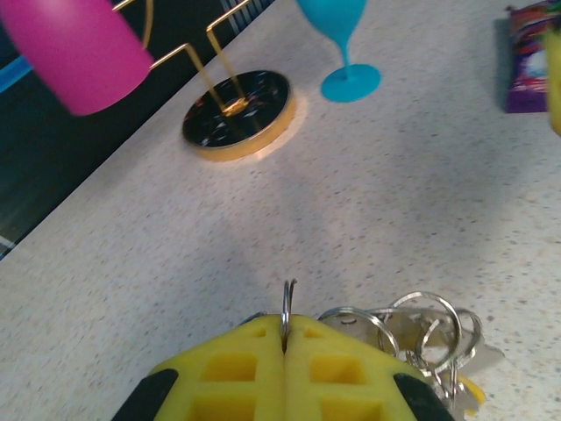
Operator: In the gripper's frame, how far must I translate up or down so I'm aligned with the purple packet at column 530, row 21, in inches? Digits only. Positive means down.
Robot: -3.4
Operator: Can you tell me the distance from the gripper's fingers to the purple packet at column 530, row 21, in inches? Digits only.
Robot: 16.5
